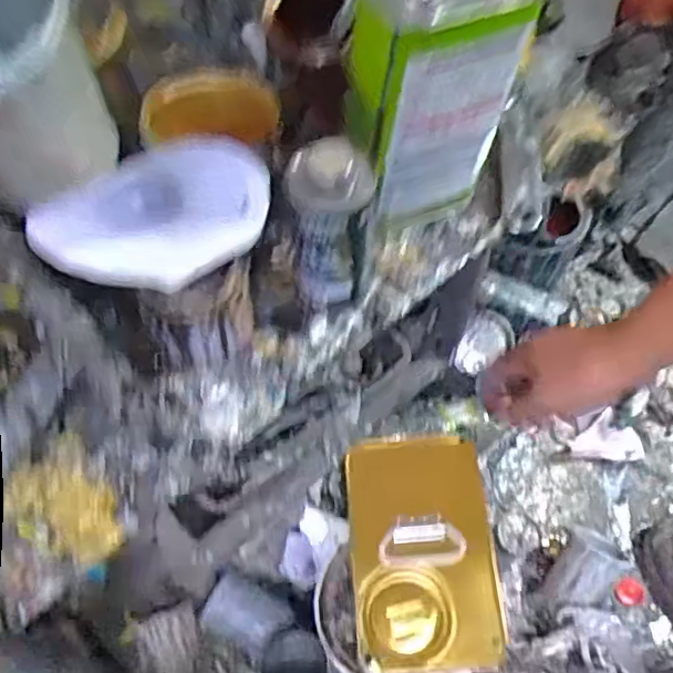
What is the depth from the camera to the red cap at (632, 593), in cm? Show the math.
Edge pixels: (614, 590), (646, 590)
Actual size parallel to the image plane ≈ 4.3 cm
Apparent size = 646 - 614 = 32 px
Focal length ≈ 670 px
Depth = focal length × actual size / apparent size = 670 × 4.3 / 32 = 90.0 cm
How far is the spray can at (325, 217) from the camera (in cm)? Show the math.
Edge pixels: (321, 138), (351, 299)
Actual size parallel to the image plane ≈ 10.5 cm
Apparent size = √((351 - 321)² + (299 - 138)²) = 164 px
Depth = focal length × actual size / apparent size = 670 × 10.5 / 164 = 42.9 cm
